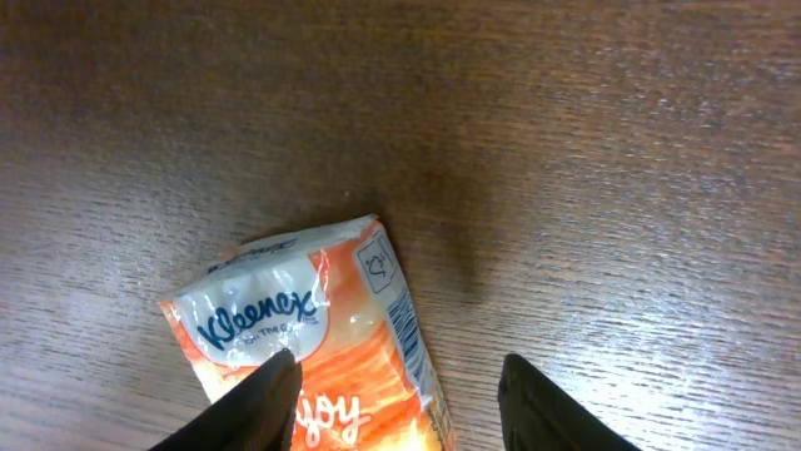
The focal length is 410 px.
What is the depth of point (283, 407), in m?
0.084
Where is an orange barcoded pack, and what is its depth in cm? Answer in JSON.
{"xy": [304, 293], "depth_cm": 9.1}
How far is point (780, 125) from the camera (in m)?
0.086
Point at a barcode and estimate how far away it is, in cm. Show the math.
Pixel: (402, 312)
Edges: (398, 299), (419, 383)
Span in pixels = sqrt((419 - 398)**2 + (383 - 299)**2) = 87 px
Physical span ~ 2.2 cm
Depth = focal length * physical span / span in pixels = 410 * 2.2 / 87 = 10.4 cm
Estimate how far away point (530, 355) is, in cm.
11.3
